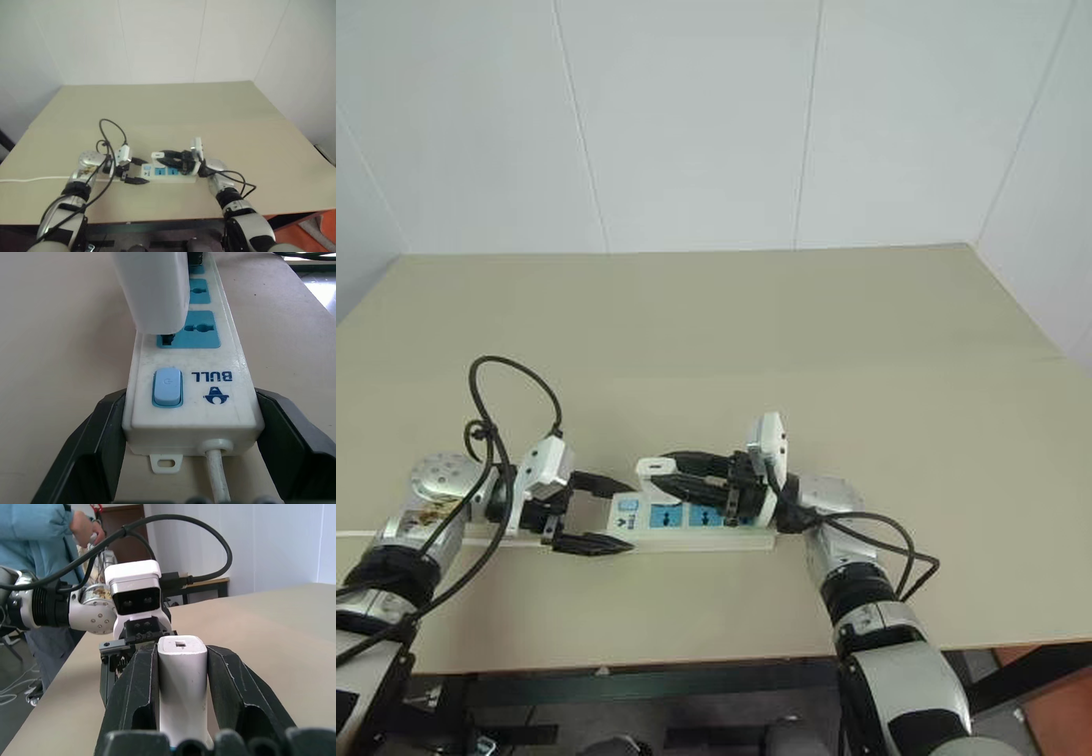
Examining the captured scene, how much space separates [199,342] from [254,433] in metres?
0.052

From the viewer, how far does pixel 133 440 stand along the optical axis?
8.6 cm

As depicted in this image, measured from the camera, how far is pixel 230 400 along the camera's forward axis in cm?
8.6

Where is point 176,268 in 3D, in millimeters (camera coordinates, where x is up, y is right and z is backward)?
(38, 3, -71)

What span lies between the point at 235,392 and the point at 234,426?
1.7 cm

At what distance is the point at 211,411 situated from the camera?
8.3 cm

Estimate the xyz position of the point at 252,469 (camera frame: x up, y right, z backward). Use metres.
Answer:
(-0.043, 0.040, -0.098)

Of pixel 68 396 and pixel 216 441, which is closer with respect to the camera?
pixel 216 441

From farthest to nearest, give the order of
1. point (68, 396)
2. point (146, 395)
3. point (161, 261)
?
point (68, 396)
point (146, 395)
point (161, 261)

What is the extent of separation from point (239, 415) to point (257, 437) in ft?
0.043

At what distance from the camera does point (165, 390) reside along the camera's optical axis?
85 millimetres

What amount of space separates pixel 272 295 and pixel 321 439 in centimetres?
16.8

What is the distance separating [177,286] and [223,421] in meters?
0.054

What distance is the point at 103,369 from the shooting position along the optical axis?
0.448 ft

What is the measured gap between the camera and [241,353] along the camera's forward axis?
10.3 centimetres

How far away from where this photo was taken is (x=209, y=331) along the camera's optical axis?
114 millimetres

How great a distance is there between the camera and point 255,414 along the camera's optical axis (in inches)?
3.19

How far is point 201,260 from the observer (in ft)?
0.554

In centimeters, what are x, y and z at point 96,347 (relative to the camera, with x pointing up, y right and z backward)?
(2.3, -5.2, -14.9)

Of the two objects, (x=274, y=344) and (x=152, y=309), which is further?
(x=274, y=344)

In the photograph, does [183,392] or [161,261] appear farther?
[183,392]

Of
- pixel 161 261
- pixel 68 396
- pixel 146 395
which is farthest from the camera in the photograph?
pixel 68 396
